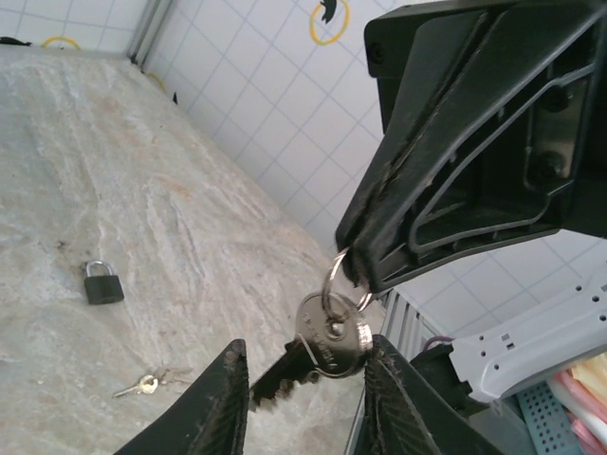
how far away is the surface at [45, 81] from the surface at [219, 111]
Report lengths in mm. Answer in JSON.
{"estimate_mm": 320}
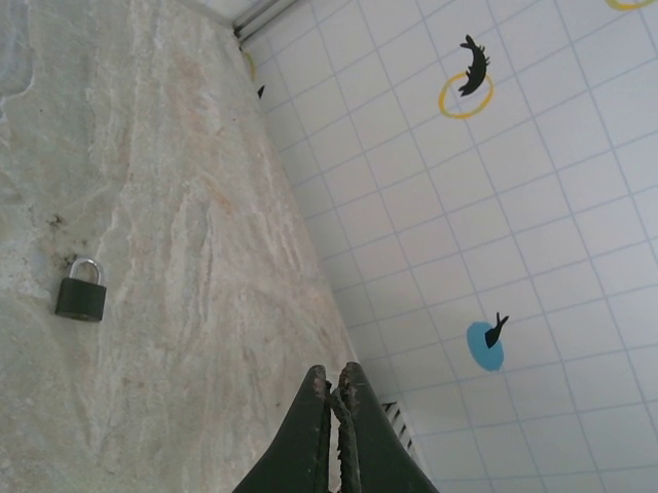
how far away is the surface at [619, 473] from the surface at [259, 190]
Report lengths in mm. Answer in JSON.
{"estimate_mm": 676}
